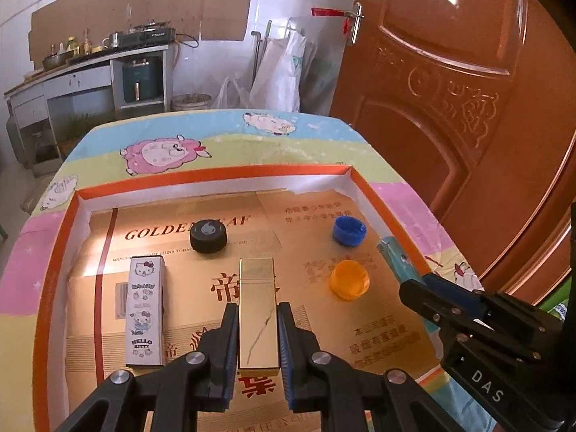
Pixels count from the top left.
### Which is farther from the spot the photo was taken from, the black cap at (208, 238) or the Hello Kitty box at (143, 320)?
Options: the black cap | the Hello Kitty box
the black cap

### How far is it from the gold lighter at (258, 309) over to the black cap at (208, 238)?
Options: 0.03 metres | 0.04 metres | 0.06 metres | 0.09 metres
0.09 metres

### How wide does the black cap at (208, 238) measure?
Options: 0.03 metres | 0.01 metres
0.03 metres

